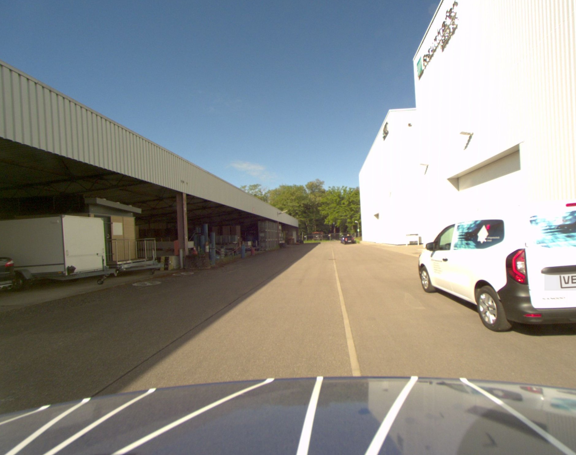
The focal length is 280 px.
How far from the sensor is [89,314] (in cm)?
695

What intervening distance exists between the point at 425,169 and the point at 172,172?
1603 cm

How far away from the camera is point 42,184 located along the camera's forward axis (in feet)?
54.0

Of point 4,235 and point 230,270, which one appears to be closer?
point 4,235

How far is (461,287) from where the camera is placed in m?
4.33

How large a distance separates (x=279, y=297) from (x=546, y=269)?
597cm

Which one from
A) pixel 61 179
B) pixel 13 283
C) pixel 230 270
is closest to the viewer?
pixel 13 283

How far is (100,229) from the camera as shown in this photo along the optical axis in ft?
36.6

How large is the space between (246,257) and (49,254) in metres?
14.1

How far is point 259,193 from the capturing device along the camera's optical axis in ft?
258

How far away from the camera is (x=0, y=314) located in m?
7.28

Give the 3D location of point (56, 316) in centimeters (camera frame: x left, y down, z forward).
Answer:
(510, 201, 688)

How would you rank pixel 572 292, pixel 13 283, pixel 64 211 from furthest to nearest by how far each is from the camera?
pixel 64 211
pixel 13 283
pixel 572 292

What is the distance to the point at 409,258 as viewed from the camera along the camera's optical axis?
16.1 m

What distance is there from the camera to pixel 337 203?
78978 mm

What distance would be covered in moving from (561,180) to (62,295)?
1547 cm

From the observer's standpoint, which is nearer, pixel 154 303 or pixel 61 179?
pixel 154 303

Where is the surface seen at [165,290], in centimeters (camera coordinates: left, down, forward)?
(386, 208, 957)

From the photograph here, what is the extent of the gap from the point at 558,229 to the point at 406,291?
15.6ft

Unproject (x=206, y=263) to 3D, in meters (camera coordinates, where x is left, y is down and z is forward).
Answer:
(3.93, 1.81, 14.45)

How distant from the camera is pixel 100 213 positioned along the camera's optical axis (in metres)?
12.5

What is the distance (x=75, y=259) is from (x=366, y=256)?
53.3 ft

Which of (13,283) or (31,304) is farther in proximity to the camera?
(13,283)
